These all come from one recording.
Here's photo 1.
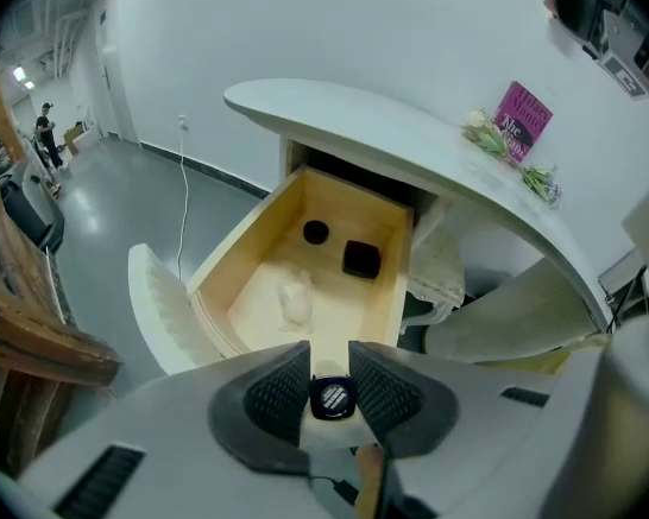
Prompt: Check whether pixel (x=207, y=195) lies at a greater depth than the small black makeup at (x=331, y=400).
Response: yep

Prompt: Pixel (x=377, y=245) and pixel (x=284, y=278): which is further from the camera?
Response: pixel (x=377, y=245)

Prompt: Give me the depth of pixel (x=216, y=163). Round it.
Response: ~1.05 meters

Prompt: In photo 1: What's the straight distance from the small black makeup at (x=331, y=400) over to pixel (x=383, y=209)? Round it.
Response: ~0.30 meters

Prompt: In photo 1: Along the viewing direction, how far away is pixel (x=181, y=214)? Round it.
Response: ~1.01 meters

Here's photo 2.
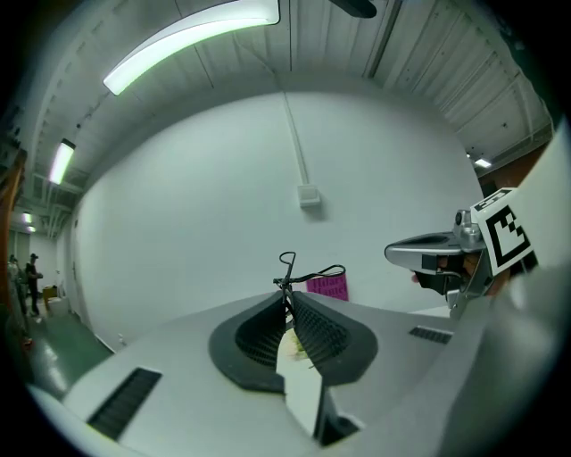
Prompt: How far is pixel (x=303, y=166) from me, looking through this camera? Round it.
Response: ~0.60 meters

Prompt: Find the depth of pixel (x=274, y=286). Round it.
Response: ~0.54 meters

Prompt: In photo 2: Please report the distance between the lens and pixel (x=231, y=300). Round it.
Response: ~0.53 meters

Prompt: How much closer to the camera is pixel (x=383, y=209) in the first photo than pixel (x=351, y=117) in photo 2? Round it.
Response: 0.34 meters

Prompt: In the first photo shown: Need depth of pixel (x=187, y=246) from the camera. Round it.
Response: ~0.91 meters

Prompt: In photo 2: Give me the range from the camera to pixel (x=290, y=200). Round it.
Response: ~0.58 meters

